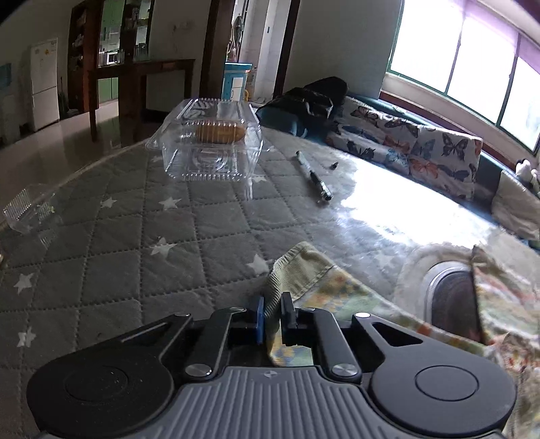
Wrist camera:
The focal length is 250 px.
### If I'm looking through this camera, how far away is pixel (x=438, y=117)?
It's roughly 158 centimeters from the lens.

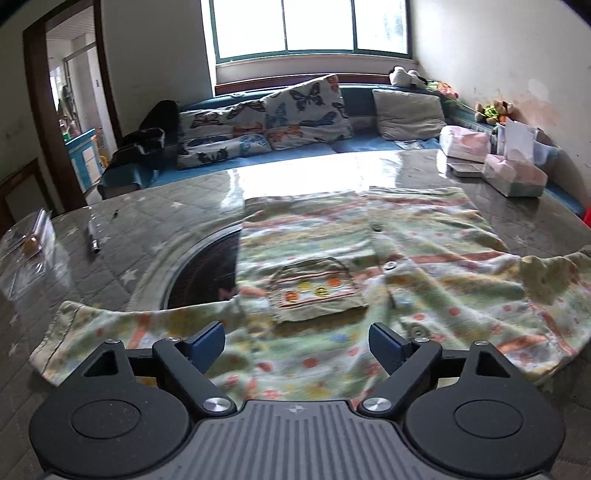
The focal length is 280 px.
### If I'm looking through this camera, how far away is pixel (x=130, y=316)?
It's roughly 23 centimeters from the lens.

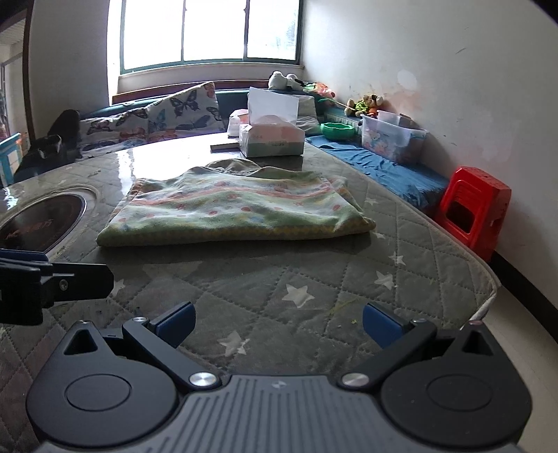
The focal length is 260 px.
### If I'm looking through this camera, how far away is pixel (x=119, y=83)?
It's roughly 184 centimeters from the lens.

